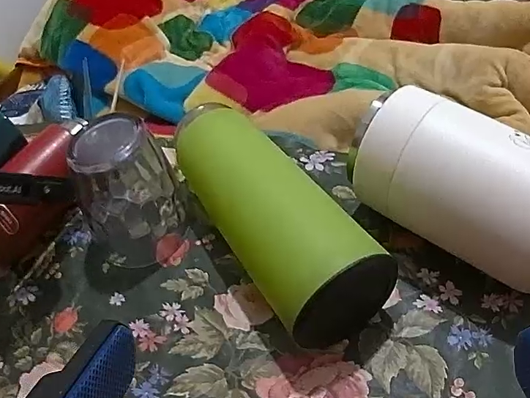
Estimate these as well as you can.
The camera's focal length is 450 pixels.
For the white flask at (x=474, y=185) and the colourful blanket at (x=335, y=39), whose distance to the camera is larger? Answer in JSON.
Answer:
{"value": "colourful blanket"}
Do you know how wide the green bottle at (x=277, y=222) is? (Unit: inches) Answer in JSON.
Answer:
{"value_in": 2.4}
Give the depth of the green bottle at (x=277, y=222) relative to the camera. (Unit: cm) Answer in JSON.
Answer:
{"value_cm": 23.4}
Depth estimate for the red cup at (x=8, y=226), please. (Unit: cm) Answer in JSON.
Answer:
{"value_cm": 26.7}
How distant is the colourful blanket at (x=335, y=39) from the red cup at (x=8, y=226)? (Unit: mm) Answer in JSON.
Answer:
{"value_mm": 568}
